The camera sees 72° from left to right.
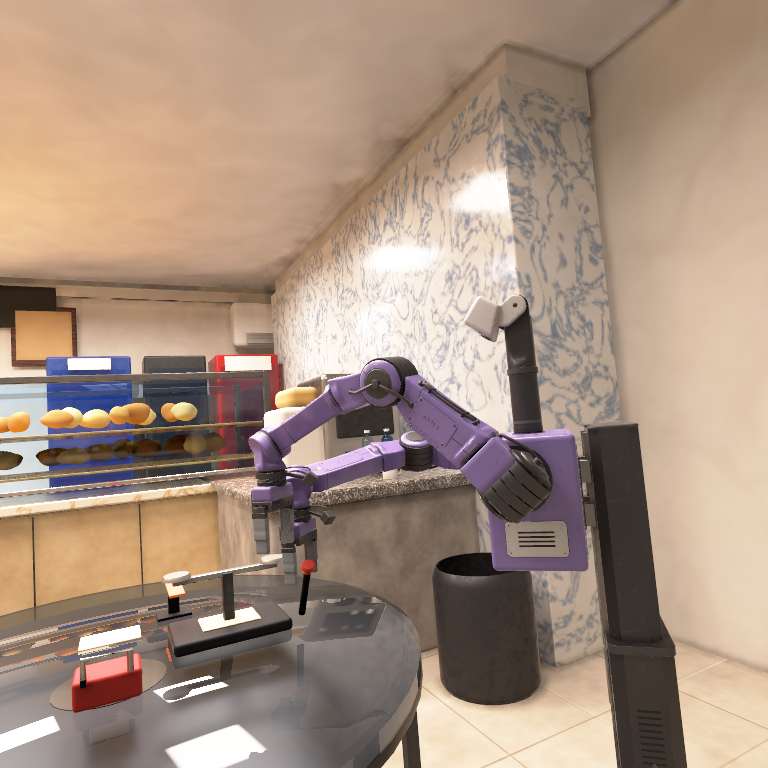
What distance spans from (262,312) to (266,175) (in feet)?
10.271

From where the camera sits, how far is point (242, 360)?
20.809ft

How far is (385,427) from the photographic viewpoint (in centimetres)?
348.6

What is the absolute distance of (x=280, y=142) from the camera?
3730 mm

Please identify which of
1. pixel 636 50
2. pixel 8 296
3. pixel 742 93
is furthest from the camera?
pixel 8 296

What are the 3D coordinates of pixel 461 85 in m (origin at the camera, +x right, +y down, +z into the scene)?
(0.476, -1.832, 3.251)

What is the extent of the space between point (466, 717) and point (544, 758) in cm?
39.1

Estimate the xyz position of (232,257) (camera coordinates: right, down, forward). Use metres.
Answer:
(-1.726, -1.441, 6.033)

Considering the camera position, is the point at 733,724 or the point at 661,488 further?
the point at 661,488

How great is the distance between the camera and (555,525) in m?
0.946

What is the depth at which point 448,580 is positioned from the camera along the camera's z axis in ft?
8.041

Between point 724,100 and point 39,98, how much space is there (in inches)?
144.36

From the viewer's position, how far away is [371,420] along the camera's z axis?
344.6 cm

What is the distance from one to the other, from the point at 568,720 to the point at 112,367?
17.758 ft

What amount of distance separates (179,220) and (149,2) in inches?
102.08

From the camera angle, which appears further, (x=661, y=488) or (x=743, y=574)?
(x=661, y=488)

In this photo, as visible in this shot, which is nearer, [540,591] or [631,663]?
[631,663]

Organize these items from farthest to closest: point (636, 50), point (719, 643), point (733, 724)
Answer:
1. point (636, 50)
2. point (719, 643)
3. point (733, 724)

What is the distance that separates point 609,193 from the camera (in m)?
3.102

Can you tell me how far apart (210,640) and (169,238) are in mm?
4905

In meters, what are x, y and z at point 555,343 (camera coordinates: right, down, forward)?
(0.922, -0.218, 2.846)

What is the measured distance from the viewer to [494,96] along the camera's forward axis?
9.482 feet

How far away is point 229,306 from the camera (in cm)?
721.8
